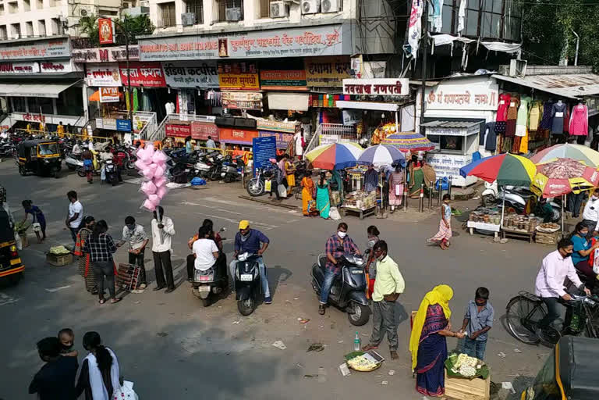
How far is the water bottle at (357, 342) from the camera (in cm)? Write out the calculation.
Opposite edges: (357, 331), (357, 351)
Physical span ≈ 27.8 cm
Span in the image = 351 - 331 = 20 px
Focal length ≈ 530 px
Distance = focal length * physical span / span in the image = 530 * 27.8 / 20 = 736.7 cm
